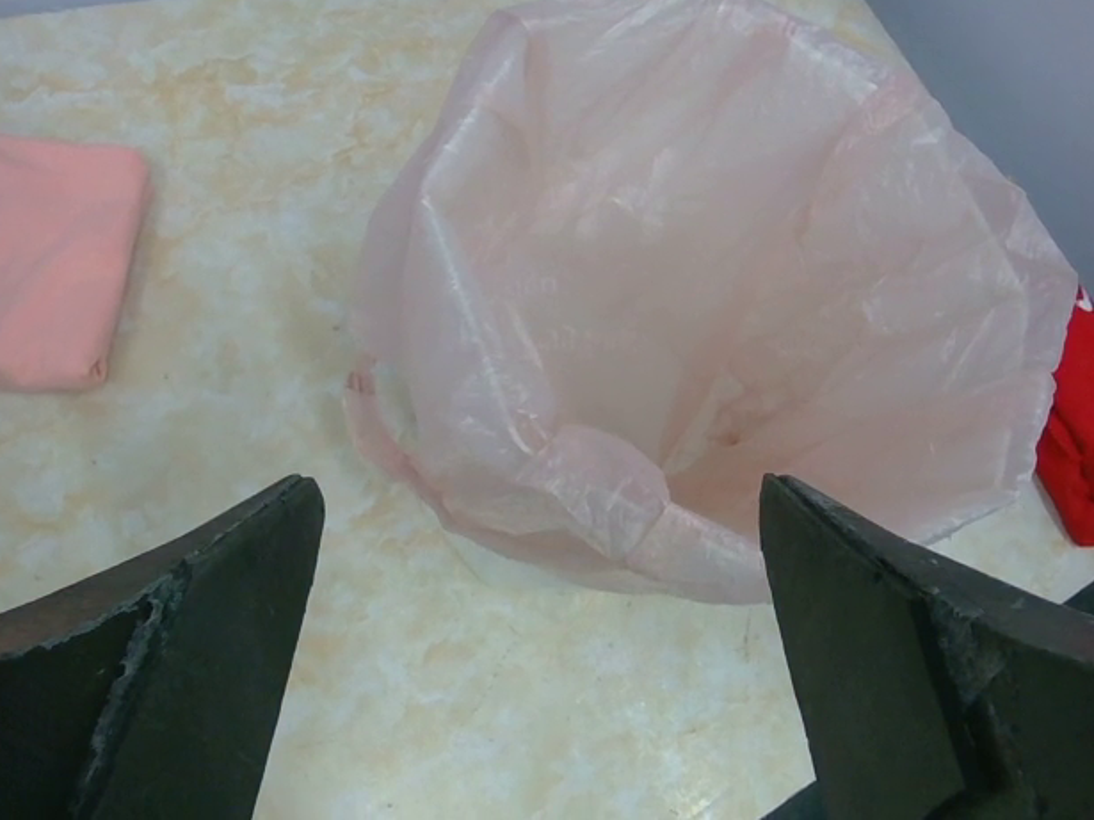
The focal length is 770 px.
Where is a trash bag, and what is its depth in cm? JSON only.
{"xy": [715, 281], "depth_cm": 38.5}
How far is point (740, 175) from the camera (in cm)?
33.9
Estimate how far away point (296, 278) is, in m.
0.525
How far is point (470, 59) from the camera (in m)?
0.268
